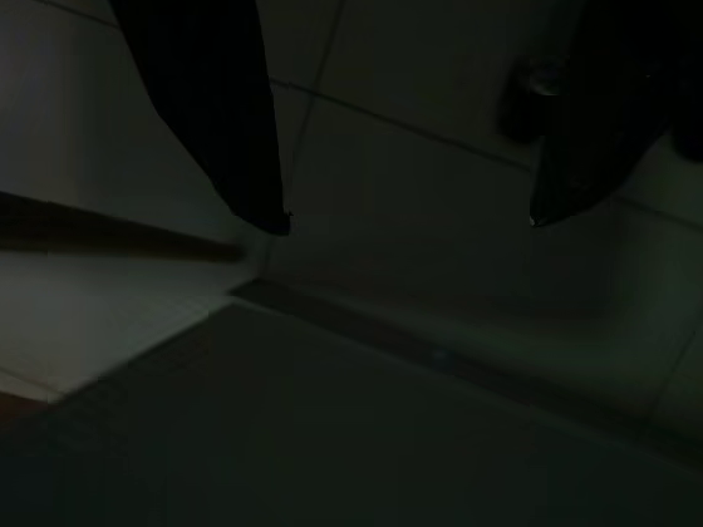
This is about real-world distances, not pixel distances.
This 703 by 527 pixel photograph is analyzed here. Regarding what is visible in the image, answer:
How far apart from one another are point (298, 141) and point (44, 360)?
0.600m

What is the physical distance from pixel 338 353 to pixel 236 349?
12.6cm

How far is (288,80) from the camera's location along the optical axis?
698 mm

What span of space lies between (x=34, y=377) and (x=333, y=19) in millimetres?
782

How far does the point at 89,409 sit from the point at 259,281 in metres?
0.387

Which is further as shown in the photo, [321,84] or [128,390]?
[321,84]

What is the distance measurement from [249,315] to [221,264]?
0.161 metres

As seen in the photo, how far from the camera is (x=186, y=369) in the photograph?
1.555 feet

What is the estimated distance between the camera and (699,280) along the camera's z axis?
0.632 m

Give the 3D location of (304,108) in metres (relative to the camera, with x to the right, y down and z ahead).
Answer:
(-0.065, -0.215, 0.700)

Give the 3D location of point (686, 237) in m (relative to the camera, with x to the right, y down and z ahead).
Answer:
(0.430, -0.034, 0.625)

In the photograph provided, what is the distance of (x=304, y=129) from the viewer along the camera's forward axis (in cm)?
70.6

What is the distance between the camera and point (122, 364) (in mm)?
449

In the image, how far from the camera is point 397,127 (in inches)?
26.68

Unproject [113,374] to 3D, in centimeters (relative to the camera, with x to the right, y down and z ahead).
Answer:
(-20.5, 9.6, 43.1)

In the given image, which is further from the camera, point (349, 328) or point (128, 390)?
point (349, 328)

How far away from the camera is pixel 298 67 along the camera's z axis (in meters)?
0.692

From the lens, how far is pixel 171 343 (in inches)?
20.09

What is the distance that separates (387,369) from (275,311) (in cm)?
16.7

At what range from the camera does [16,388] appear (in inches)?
34.28
